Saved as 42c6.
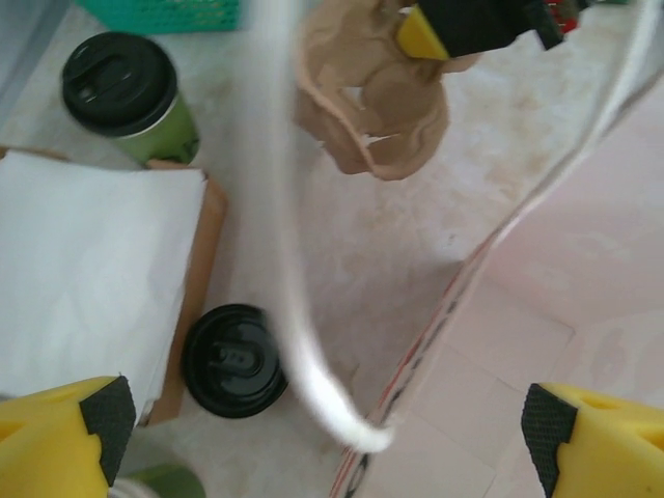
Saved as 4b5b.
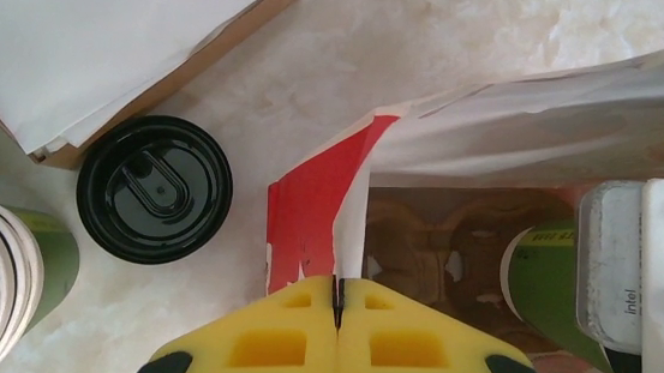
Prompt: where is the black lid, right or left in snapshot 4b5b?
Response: Left.

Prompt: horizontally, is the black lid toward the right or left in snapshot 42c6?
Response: Left.

